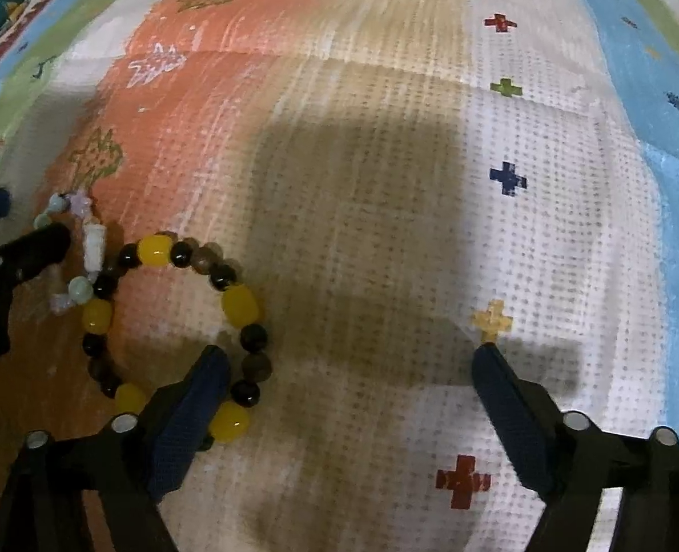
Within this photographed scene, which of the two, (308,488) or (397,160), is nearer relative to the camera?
(308,488)

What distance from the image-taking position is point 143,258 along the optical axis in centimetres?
11.8

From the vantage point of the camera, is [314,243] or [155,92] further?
[155,92]

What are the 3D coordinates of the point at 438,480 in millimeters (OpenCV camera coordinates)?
(32, 68, 99)

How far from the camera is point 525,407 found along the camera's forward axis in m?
0.074

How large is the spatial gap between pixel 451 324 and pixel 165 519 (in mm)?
128

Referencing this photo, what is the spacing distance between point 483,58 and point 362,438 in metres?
0.183

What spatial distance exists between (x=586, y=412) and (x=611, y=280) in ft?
0.176

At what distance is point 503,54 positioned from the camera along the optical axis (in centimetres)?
14.7

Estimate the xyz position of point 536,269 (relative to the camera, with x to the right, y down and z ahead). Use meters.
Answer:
(0.073, -0.002, 0.115)

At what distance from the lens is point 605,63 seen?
14.7 centimetres

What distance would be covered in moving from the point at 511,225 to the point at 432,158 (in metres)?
0.041

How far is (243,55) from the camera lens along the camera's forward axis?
0.152 metres

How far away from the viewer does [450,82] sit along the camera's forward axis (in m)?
0.141

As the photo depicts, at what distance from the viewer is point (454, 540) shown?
90mm

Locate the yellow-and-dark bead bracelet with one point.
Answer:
(175, 322)

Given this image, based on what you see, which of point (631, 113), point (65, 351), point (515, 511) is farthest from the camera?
point (631, 113)

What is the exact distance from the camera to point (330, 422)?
4.18 inches
